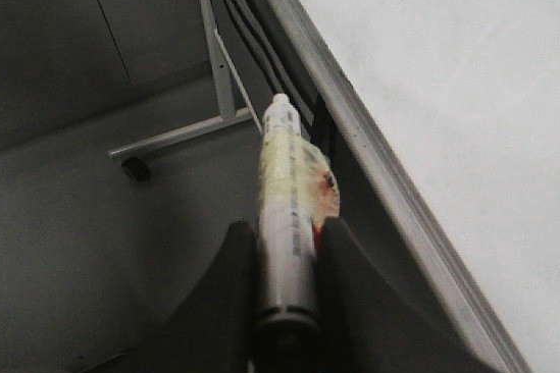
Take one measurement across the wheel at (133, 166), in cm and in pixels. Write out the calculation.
Physical size ≈ 7.4 cm
Edges: (126, 159), (147, 180)
Size in pixels = √((147 − 126)² + (180 − 159)²) = 30 px
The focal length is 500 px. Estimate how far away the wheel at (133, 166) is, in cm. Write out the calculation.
Distance from the camera = focal length × physical size / size in pixels = 500 × 7.4 / 30 = 123.3 cm
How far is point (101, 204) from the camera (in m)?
1.24
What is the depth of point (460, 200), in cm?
24.1
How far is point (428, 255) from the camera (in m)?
0.25
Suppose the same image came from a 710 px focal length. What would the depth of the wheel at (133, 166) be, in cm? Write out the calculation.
Distance from the camera = focal length × physical size / size in pixels = 710 × 7.4 / 30 = 175.1 cm
